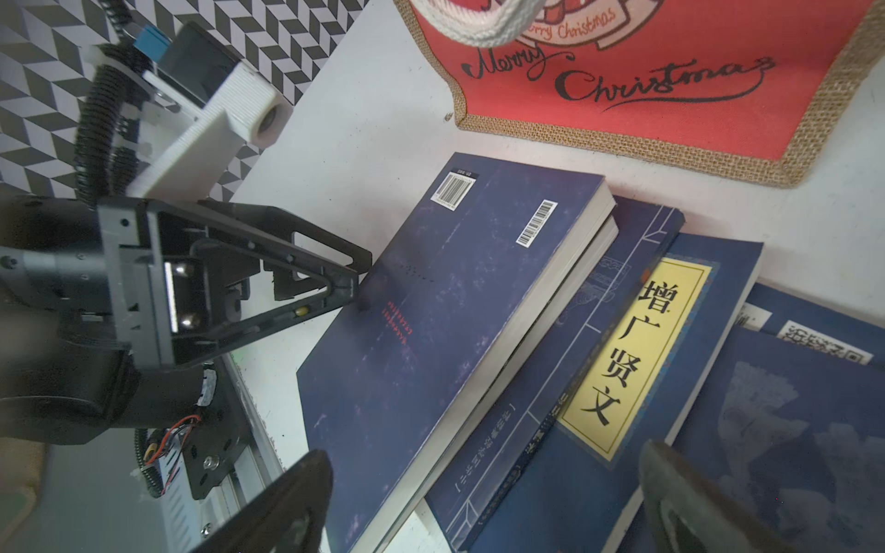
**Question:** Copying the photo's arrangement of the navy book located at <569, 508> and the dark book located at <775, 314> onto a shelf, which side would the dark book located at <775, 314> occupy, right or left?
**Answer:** right

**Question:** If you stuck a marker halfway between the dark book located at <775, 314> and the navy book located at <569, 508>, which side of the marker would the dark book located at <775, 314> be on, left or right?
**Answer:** right

